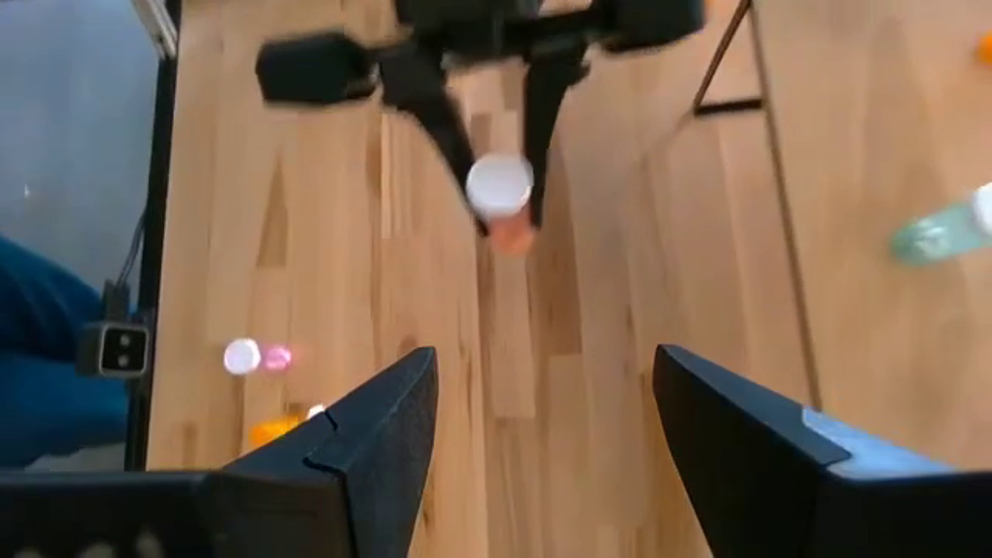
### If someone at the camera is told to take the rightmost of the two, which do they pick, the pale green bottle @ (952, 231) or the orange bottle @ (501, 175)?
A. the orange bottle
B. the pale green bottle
B.

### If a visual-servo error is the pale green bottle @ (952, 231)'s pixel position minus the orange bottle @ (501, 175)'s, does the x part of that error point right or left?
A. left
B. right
B.

